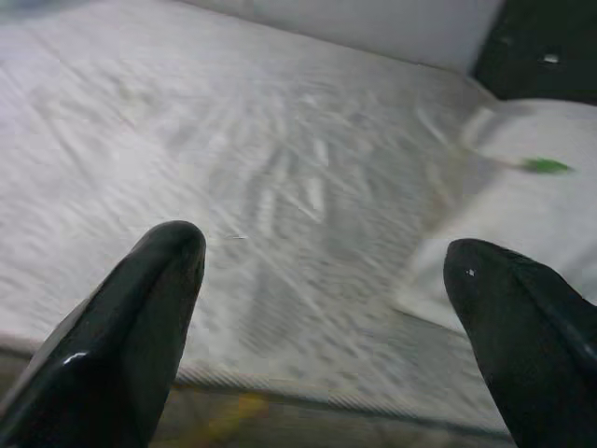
So is the surface at 228,400 further from the camera than 37 cm, would you say? (Y/N)
=> N
Is it the case that the surface at 236,173 is closer to the camera than the surface at 85,232? (Y/N)
=> N
From the camera, how far is the surface at 105,202? Tell me briefly.
=> The surface at 105,202 sits about 37.8 cm away.
How far does the camera sit from the surface at 73,163? Tell me briefly.
=> Estimated at 41.3 cm.
How far away from the viewer does the surface at 328,89 sit? Tell me briefly.
=> Maybe 85.7 cm.
